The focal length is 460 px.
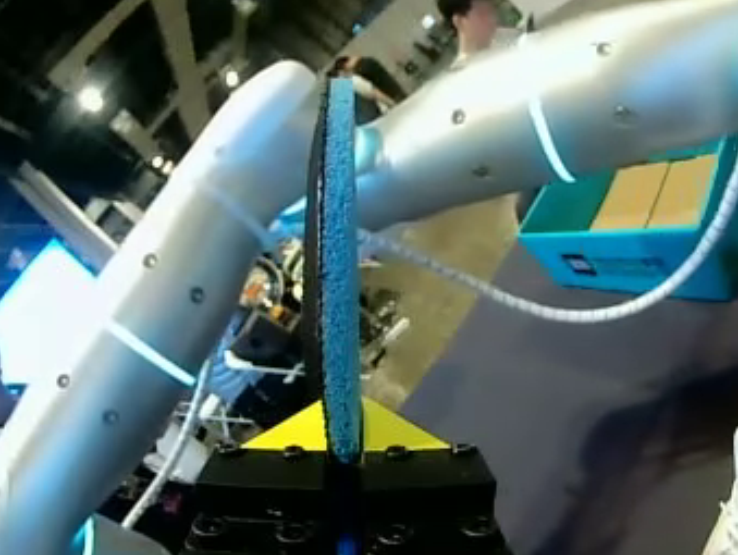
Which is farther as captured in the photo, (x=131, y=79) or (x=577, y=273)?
(x=131, y=79)

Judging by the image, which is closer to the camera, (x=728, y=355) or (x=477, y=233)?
(x=728, y=355)

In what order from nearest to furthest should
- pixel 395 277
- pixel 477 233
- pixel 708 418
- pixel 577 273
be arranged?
pixel 708 418 → pixel 577 273 → pixel 477 233 → pixel 395 277

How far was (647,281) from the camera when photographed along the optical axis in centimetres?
57.7

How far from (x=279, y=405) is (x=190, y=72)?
6.086 meters

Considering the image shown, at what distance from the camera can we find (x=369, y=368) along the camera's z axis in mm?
3082

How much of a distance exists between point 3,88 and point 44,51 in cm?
73.3

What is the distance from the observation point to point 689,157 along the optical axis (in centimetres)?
66.4

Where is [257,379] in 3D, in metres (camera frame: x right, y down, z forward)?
(-0.766, 0.725, 3.092)

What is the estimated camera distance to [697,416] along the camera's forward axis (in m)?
0.420

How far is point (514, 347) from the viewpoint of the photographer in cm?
80.3

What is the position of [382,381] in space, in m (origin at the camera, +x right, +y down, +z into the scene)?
(0.084, 0.654, 2.820)

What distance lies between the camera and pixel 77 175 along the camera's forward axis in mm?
6175

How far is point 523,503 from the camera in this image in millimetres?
551

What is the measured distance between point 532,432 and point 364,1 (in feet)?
25.286

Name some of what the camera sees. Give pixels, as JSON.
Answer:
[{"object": "insole", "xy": [338, 240]}]

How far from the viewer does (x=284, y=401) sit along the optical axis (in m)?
3.184

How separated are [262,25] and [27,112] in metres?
4.268
